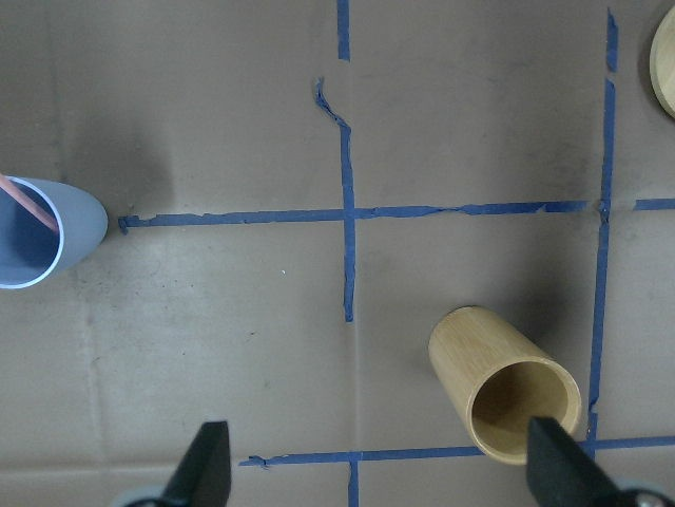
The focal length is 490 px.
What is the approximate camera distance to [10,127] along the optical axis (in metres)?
0.422

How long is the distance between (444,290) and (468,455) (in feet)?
0.561

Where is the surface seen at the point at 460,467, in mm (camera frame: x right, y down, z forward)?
(116, 216, 486)

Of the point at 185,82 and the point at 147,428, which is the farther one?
the point at 147,428

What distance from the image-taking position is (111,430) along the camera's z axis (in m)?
0.469

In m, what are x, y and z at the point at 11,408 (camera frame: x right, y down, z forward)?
(-0.318, 0.151, 0.463)

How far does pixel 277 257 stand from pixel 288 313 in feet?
0.177

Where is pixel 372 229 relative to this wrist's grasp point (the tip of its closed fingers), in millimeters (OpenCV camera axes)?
(16, -79, 286)

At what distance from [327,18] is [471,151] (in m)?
0.170

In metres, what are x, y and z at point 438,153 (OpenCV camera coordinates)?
(0.085, -0.086, 0.437)

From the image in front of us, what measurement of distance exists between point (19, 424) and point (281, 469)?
255mm

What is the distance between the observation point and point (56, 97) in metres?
0.420

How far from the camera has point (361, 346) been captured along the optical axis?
1.519ft

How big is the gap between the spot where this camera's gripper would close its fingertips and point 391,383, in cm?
32.0

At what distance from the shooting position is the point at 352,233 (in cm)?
44.6

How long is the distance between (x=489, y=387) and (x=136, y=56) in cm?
42.9

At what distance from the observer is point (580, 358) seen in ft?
1.546

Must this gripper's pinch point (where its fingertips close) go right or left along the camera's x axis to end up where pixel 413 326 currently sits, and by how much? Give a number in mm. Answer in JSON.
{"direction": "right", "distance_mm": 56}

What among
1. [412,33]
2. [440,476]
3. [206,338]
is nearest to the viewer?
[412,33]

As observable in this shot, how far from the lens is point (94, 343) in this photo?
0.455 meters

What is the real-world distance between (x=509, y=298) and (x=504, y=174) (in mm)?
116

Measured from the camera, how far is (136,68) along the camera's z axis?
418 mm

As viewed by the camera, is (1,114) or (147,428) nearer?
(1,114)

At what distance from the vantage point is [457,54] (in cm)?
42.4

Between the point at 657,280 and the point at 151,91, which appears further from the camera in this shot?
the point at 657,280

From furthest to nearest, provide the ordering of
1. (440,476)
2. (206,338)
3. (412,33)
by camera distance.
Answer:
(440,476)
(206,338)
(412,33)

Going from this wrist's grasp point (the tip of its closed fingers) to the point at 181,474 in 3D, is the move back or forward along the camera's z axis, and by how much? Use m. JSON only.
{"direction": "back", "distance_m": 0.046}
